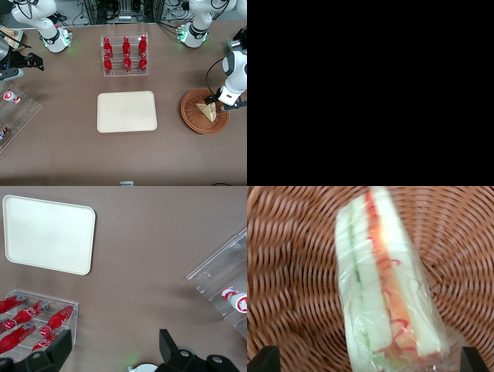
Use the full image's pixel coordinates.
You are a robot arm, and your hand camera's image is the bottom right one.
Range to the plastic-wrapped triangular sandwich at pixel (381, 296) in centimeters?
17.5 cm
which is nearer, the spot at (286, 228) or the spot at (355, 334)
the spot at (355, 334)
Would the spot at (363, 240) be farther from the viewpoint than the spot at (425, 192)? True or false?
false
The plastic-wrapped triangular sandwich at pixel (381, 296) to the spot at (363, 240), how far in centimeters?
4.0 cm
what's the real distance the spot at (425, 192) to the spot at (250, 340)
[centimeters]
18.1 cm
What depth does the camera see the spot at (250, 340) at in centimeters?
24.6 cm
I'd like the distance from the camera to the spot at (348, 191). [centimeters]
25.8 cm
